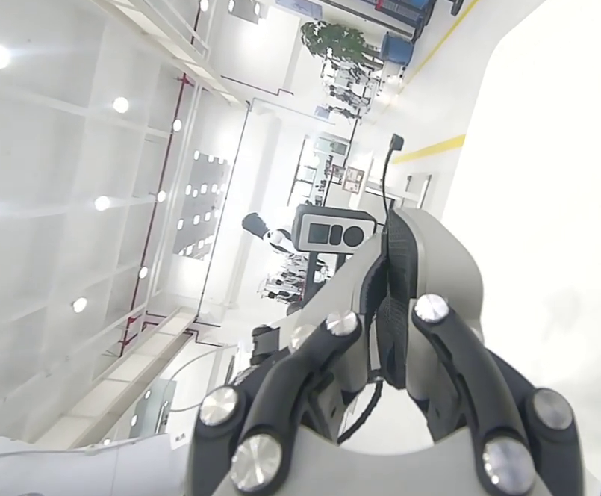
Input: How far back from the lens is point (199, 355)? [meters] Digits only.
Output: 7.60
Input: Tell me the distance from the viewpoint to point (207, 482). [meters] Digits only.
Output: 0.07
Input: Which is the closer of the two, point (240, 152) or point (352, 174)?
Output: point (352, 174)
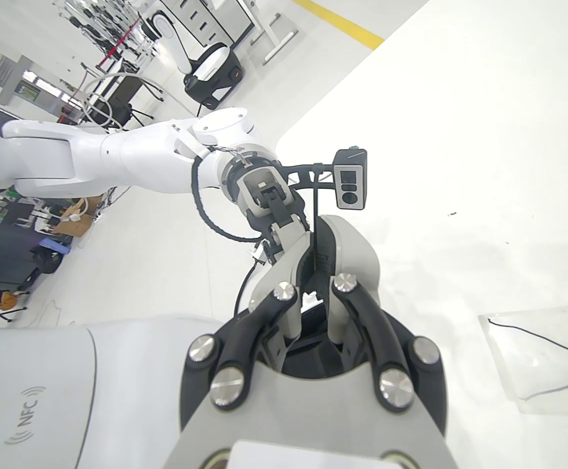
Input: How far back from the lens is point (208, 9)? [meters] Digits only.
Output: 2.60
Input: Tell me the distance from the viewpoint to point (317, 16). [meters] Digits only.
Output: 2.05
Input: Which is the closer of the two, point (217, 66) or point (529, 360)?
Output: point (529, 360)
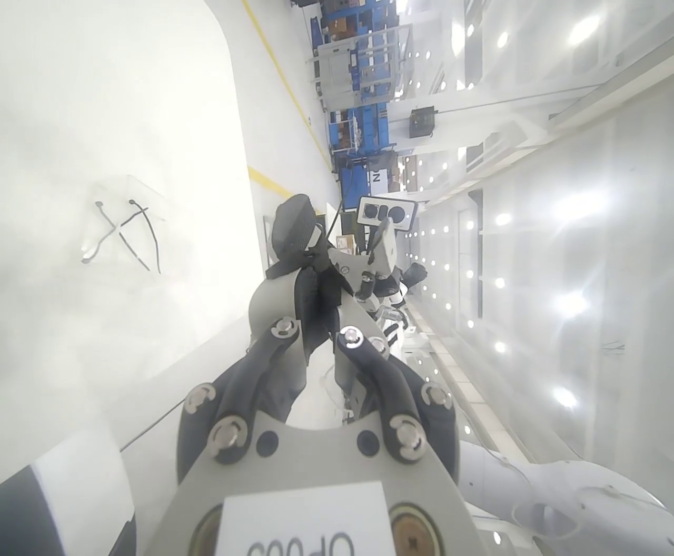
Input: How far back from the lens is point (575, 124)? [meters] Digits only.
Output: 3.88
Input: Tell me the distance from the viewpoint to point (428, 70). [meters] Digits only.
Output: 5.21
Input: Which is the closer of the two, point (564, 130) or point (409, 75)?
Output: point (564, 130)
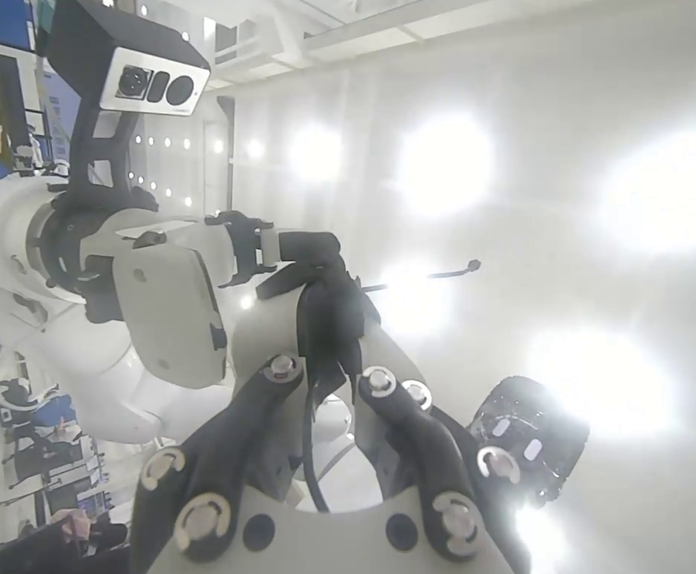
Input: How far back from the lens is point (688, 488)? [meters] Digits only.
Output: 2.99
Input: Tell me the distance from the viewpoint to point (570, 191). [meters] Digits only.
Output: 3.47
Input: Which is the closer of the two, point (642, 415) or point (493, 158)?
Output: point (642, 415)
